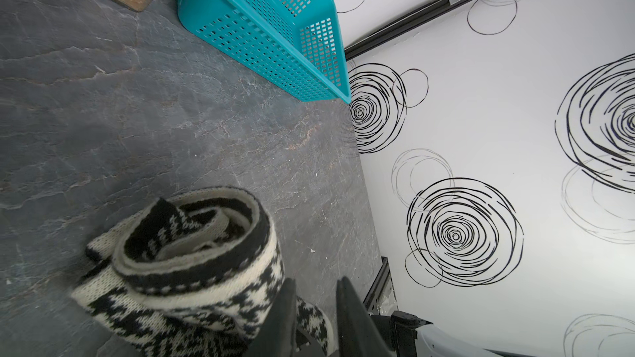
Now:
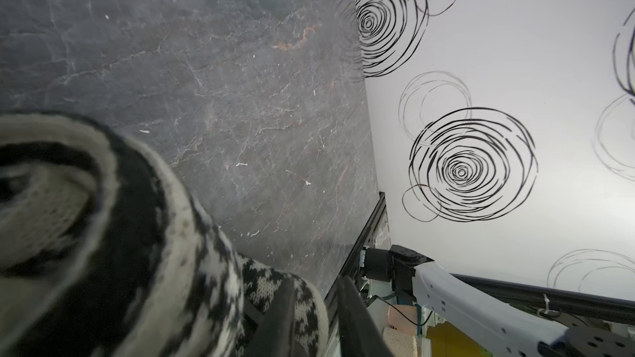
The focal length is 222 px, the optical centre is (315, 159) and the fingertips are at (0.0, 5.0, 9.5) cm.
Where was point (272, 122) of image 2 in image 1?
[284, 203]
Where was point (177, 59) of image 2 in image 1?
[227, 171]
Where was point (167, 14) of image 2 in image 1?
[224, 145]
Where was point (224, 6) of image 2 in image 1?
[255, 131]
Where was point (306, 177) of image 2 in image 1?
[311, 245]
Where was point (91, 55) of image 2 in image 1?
[186, 178]
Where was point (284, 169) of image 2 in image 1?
[293, 240]
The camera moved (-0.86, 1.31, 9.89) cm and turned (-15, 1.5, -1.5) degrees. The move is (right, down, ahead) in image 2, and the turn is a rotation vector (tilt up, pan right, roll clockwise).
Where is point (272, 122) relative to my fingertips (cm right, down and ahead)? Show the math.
Match in image 1: (284, 203)
Lens distortion: small, but non-square pixels can throw off triangulation
Depth ≈ 28.3 cm
Right of the camera ≈ -5.6 cm
Down from the camera ≈ -4.4 cm
Offset = (right, down, depth) - fingertips = (-5.6, -4.4, 28.3) - (0.0, 5.0, 9.5) = (-5.6, -9.4, 18.8) cm
Would closing now pinch that exact spot? no
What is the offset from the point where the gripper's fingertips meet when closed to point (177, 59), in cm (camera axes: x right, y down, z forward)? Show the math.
Match in image 1: (227, 171)
Lens distortion: small, but non-square pixels can throw off triangulation
Depth ≈ 18.2 cm
Right of the camera ≈ -11.4 cm
Down from the camera ≈ -7.7 cm
Offset = (right, down, depth) - fingertips = (-11.4, -7.7, 18.2) - (0.0, 5.0, 9.5) = (-11.4, -12.7, 8.7) cm
Would closing now pinch that exact spot? no
